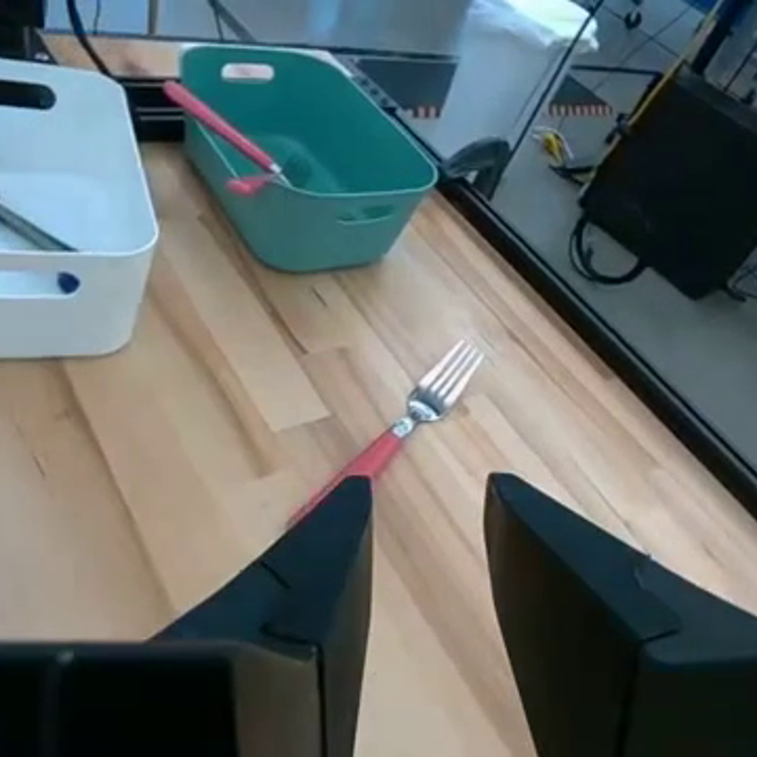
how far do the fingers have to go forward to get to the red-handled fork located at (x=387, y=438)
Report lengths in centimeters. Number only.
28.3
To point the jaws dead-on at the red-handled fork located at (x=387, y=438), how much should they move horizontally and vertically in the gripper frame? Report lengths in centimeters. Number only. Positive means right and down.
(-0.1, 12.3)
